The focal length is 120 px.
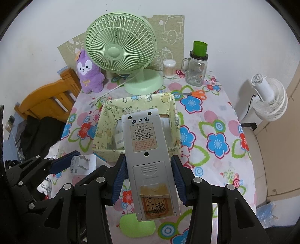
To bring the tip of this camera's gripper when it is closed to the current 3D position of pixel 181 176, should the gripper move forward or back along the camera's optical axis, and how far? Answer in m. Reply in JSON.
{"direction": "back", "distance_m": 0.048}

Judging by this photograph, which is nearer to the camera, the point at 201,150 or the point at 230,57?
the point at 201,150

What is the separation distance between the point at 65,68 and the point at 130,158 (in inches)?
26.13

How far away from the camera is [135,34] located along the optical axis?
0.673 ft

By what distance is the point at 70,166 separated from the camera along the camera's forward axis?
128 mm

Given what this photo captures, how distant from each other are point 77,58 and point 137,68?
32.2cm

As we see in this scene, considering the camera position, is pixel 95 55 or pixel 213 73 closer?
pixel 95 55

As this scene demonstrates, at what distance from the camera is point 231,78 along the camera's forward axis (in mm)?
526

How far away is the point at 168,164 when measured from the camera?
108 mm

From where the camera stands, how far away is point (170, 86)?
451 mm

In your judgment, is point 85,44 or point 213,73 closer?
point 85,44

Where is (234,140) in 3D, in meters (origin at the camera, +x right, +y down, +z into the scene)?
(0.278, 0.039, 0.301)

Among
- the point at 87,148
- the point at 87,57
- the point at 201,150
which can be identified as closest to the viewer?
the point at 201,150

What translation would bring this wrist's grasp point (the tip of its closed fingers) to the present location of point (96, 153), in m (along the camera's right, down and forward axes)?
(-0.125, 0.022, 0.116)

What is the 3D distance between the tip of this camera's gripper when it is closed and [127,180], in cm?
20.1

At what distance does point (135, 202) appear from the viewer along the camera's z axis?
9.7 centimetres

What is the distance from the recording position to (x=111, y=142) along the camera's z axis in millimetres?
319

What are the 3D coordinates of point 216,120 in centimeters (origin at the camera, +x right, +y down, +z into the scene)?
(22.8, -2.6, 34.6)

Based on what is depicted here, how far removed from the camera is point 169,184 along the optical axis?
10.1 centimetres

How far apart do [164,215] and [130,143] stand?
8.3cm

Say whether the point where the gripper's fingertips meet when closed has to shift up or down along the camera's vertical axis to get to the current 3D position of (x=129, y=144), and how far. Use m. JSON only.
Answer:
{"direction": "up", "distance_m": 0.019}

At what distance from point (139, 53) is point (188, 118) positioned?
25.1cm

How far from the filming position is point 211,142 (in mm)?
311

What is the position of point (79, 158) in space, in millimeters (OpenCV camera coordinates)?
(-96, 41, 132)

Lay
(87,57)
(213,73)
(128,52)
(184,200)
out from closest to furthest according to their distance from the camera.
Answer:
1. (184,200)
2. (128,52)
3. (87,57)
4. (213,73)

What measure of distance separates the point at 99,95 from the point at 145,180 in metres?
0.490

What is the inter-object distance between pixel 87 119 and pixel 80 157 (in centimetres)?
33.5
